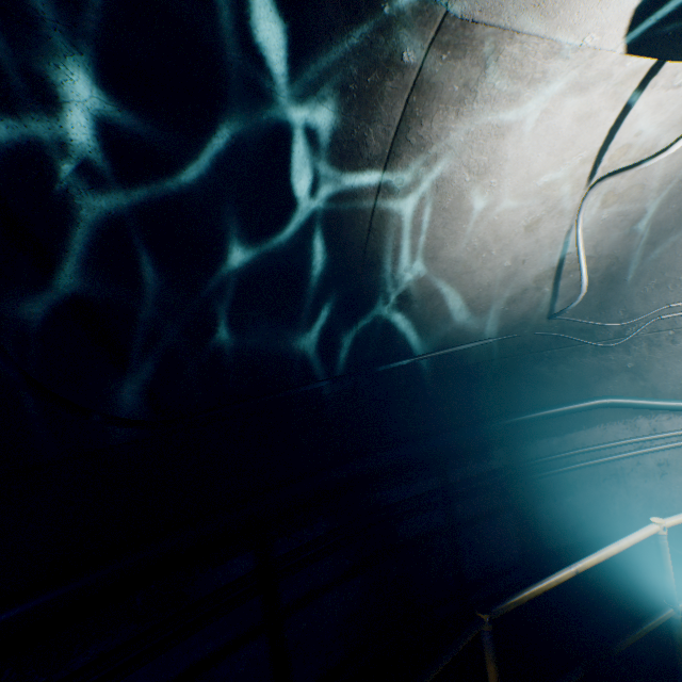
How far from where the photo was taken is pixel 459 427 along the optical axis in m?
3.17

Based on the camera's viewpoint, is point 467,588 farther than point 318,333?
Yes

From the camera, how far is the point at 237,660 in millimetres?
2248

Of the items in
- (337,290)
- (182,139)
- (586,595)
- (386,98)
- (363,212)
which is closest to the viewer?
(182,139)

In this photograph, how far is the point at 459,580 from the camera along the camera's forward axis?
10.5 ft

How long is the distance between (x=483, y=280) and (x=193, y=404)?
2471mm

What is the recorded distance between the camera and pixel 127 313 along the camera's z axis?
174 cm

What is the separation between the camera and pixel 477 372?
3.30 m

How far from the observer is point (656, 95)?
2033 millimetres

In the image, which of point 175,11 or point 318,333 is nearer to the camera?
point 175,11

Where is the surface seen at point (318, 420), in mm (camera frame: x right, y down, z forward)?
(-180, 623, 2676)

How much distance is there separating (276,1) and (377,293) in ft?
5.70

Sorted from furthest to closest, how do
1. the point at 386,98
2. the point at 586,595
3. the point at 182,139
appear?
1. the point at 586,595
2. the point at 386,98
3. the point at 182,139

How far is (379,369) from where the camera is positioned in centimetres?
268

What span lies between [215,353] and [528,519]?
3.47 meters

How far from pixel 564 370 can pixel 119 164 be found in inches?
157

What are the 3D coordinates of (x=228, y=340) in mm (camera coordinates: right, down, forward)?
(-700, -3, 2123)

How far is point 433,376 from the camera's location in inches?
123

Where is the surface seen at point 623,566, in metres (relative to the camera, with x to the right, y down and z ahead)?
(2.82, 2.25, 3.40)

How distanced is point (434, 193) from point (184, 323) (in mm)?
1743

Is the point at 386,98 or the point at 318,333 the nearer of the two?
the point at 386,98

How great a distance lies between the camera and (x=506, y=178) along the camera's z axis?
7.58 ft

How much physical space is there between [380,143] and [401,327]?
1.43 m
